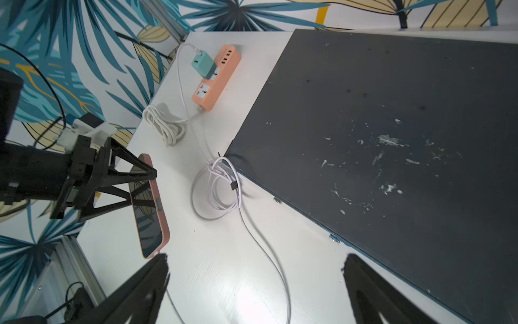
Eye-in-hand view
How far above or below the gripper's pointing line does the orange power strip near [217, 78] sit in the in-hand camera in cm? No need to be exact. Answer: Up by 5 cm.
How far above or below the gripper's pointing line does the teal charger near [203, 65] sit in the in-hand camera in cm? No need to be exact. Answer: Up by 8 cm.
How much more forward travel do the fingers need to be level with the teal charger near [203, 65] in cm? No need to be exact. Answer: Roughly 40 cm.
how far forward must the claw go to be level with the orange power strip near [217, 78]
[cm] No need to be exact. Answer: Roughly 41 cm.
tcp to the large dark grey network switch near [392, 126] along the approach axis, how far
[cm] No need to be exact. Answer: Roughly 17 cm.
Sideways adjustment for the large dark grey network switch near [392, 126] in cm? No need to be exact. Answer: Right by 18 cm.
